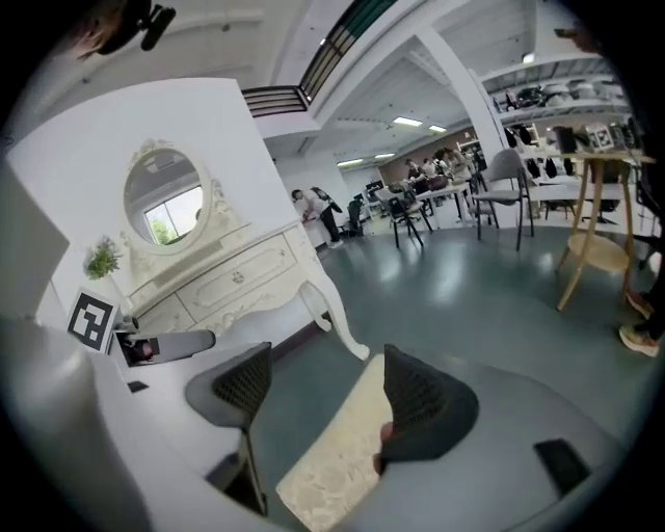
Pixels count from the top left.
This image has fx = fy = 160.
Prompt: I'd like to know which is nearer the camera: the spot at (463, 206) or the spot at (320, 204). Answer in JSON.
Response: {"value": "spot at (463, 206)"}

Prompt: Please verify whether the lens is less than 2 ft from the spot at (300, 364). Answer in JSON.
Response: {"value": false}

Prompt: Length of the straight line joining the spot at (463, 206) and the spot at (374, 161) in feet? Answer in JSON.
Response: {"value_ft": 14.5}

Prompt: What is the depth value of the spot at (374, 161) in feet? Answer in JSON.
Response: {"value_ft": 16.3}

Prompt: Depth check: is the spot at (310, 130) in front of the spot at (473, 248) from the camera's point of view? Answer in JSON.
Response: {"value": false}

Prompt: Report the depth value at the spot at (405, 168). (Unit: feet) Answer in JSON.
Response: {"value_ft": 15.1}

